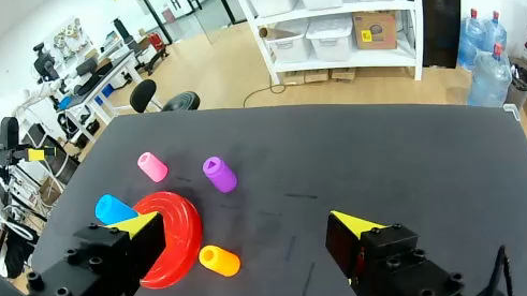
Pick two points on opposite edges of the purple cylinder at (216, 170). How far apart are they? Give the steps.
Real size ~ 6.0 cm
Edge pixels: (207, 160), (233, 189)
Apparent size = sqrt((233 - 207)**2 + (189 - 160)**2) = 39 px
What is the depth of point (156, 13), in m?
3.42
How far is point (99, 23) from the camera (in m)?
3.18
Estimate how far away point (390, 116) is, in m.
0.32
